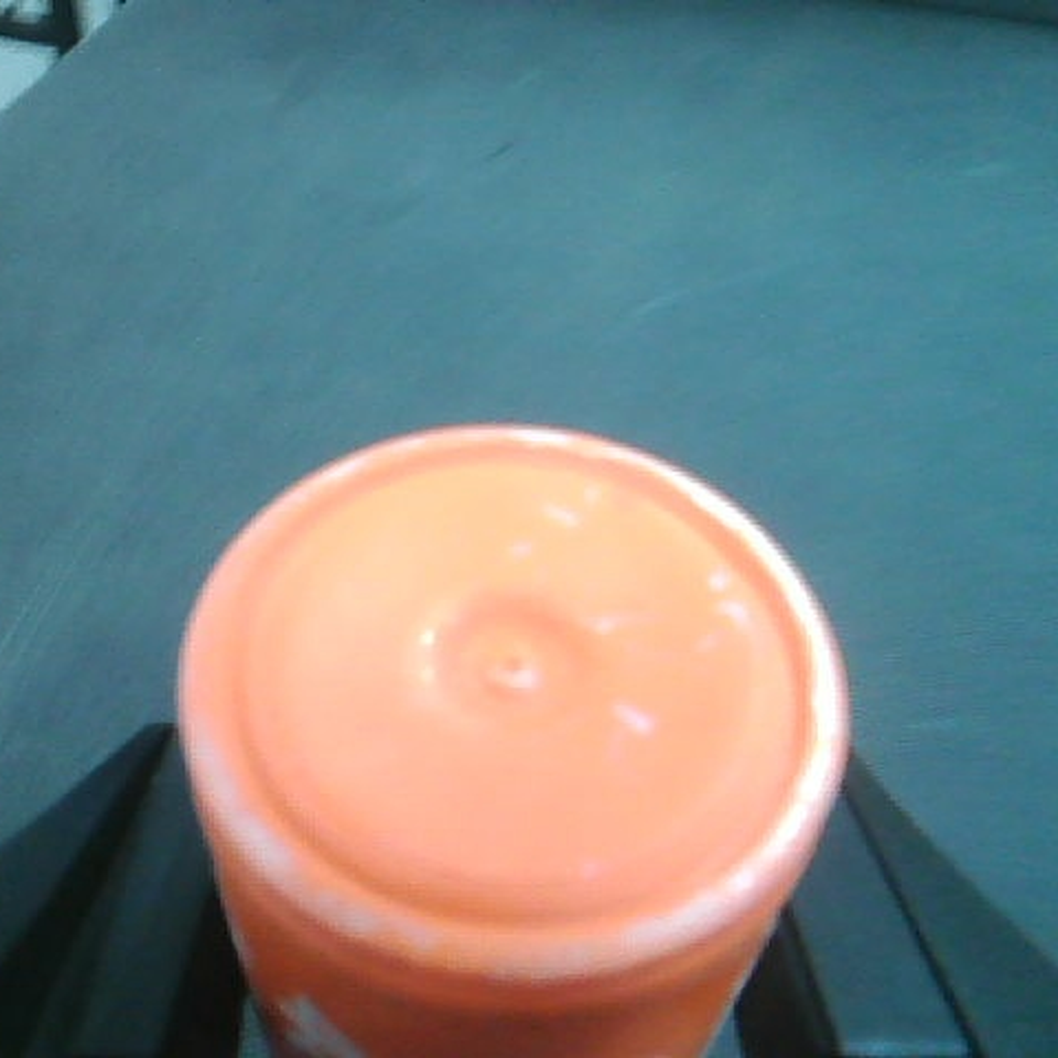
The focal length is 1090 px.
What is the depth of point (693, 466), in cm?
32.3
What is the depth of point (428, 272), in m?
0.381
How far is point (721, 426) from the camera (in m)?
0.335
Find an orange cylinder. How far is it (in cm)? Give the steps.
Location: (512, 699)
Edge pixels: (184, 741), (847, 741)
Size in the image = 847 - 184 = 663 px
Real size ~ 4.7 cm
Depth = focal length * real size / size in the image = 1090 * 4.7 / 663 = 7.7 cm
